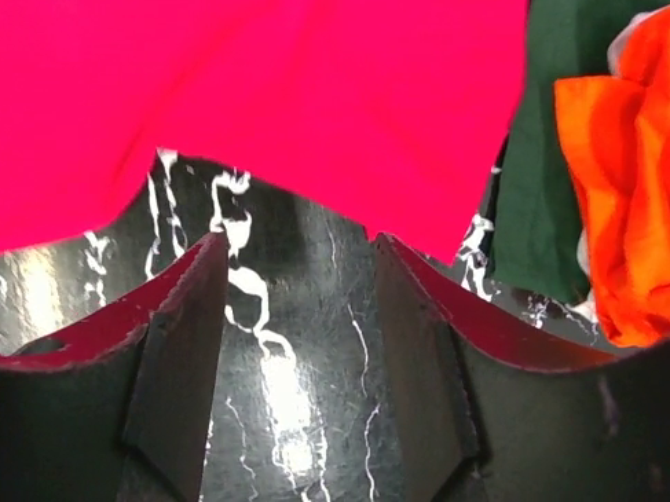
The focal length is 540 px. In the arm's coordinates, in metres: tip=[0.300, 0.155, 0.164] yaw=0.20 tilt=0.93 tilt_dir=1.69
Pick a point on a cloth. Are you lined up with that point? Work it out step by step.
Cloth: pixel (648, 134)
Spot straight below the gripper: (272, 229)
Gap right in the picture ~ 0.180 m
Gap up in the picture ~ 0.045 m
Picture right, in the arm's axes = (cos(yaw), sin(yaw)) = (cos(0.20), sin(0.20)) = (0.980, 0.199)
Picture up, in the arm's axes = (-sin(yaw), cos(yaw)) = (-0.199, 0.980)
Move = gap right * picture right + gap up * picture up = 0.180 * (0.980, 0.199) + 0.045 * (-0.199, 0.980) = (0.167, 0.080) m
New position = tip + move = (0.300, 0.155) + (0.167, 0.080) = (0.467, 0.235) m
Length of the move = sqrt(0.167**2 + 0.080**2) = 0.185 m
Lined up (within 0.02 m)? 0.185 >= 0.02, so no
